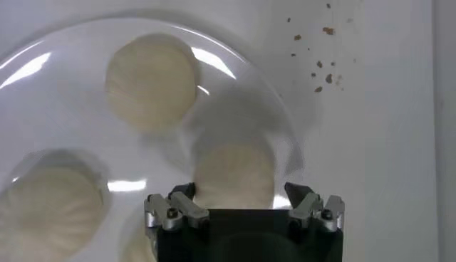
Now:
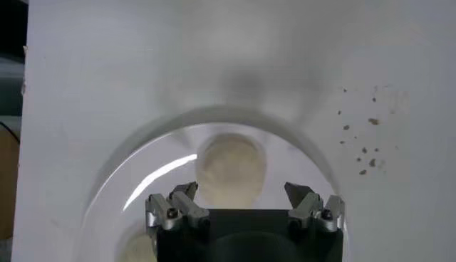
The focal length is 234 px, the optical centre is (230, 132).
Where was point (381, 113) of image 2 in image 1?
[337, 21]
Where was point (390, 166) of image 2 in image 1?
[349, 83]
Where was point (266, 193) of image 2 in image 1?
[205, 114]
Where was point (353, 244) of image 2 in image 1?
[310, 172]
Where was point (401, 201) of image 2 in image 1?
[361, 122]
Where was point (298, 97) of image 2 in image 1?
[240, 0]
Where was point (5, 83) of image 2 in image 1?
out of view
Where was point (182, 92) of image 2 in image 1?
out of view
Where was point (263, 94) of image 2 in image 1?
out of view
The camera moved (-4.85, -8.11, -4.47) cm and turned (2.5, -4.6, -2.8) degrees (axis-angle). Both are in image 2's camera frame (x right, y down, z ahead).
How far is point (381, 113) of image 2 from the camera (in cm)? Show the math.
In image 1: (337, 21)
Lens distortion: small
With the camera's turn undone = (337, 21) rotated by (-2.5, 4.6, 2.8) degrees = (364, 35)
Parallax in y = 35 - 113 = -78 px
Pixels from centre = 35 - 132 = -97 px
Depth = (focal length * move down - pixels from centre * move ahead) / parallax = (234 * (-8.11) - (-97) * (-4.47)) / (-78) = (-1897.74 - 433.59) / (-78) = -2331.33 / (-78) = 29.9 cm
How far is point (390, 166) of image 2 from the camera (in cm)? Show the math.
In image 1: (349, 83)
Lens distortion: small
With the camera's turn undone = (349, 83) rotated by (-2.5, 4.6, 2.8) degrees = (375, 98)
Parallax in y = 98 - 166 = -68 px
Pixels from centre = 98 - 132 = -34 px
Depth = (focal length * move down - pixels from centre * move ahead) / parallax = (234 * (-8.11) - (-34) * (-4.47)) / (-68) = (-1897.74 - 151.98) / (-68) = -2049.72 / (-68) = 30.1 cm
